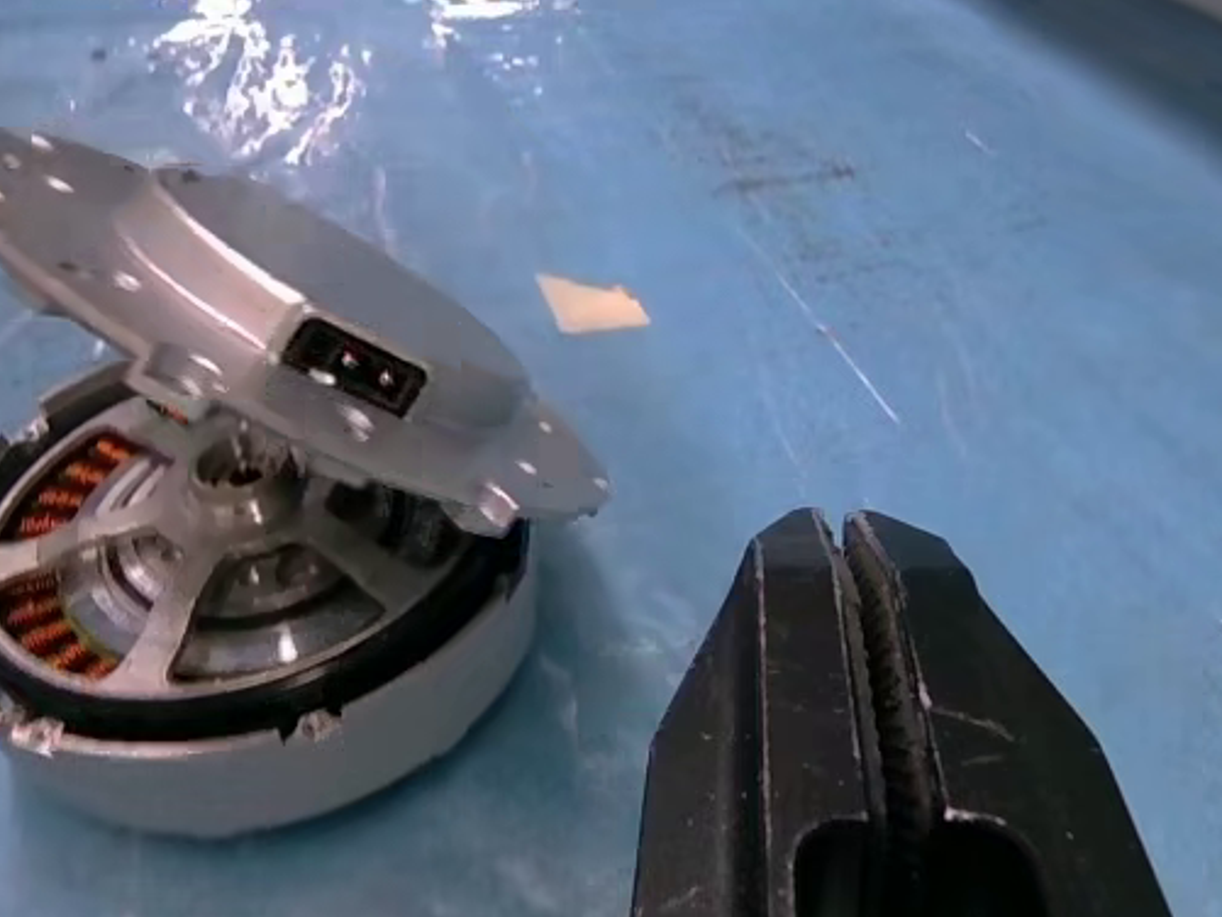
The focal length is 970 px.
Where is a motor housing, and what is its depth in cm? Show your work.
Location: (237, 681)
Edge pixels: (281, 196), (281, 825)
Span in pixels = 825 - 196 = 629 px
Physical span ≈ 9.4 cm
Distance = focal length · physical span / span in pixels = 970 · 9.4 / 629 = 14.5 cm
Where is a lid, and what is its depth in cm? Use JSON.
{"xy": [271, 352], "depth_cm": 11.3}
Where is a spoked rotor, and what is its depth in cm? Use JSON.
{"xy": [247, 584], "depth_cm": 14.8}
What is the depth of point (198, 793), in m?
0.139
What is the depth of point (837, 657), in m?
0.072
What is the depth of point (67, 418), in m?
0.165
